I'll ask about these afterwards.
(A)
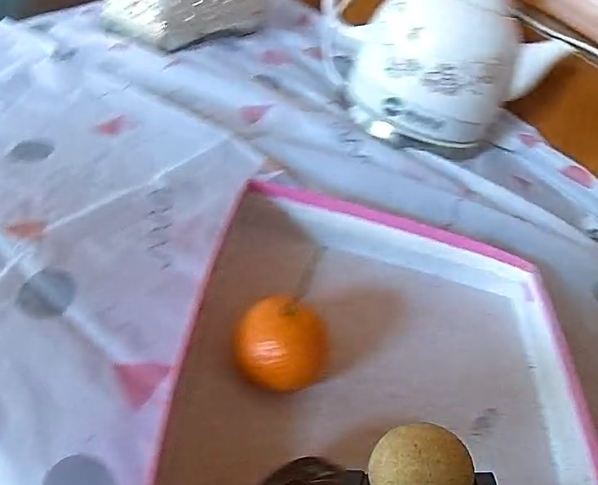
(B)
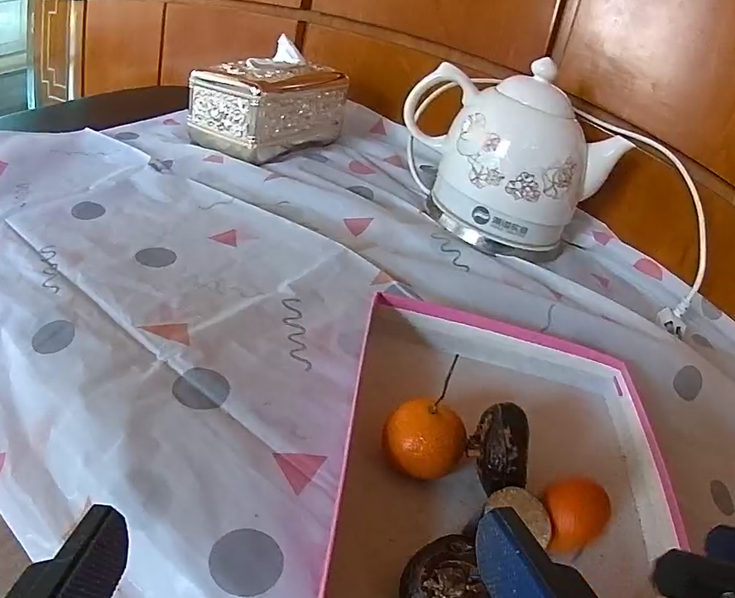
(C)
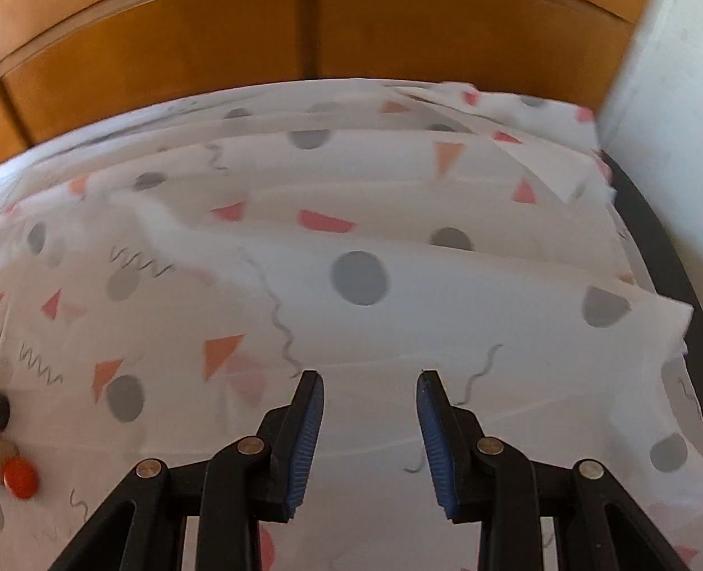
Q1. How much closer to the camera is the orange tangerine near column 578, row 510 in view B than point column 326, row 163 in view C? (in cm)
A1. 3.3 centimetres

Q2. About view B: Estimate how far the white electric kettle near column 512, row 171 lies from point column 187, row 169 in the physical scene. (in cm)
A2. Around 32.3 centimetres

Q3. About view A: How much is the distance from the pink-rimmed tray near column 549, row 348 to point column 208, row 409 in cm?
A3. Around 18.6 centimetres

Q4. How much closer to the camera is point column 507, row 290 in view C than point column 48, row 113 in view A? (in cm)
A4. 19.3 centimetres

